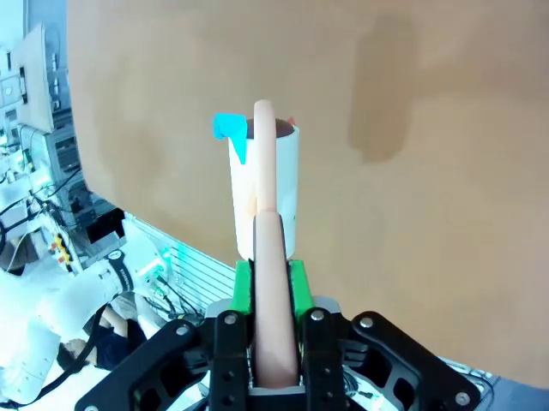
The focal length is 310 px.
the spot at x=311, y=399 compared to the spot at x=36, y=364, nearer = spot at x=311, y=399
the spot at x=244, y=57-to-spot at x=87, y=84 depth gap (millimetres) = 260
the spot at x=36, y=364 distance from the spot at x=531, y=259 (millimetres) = 962
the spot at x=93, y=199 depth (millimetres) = 1745
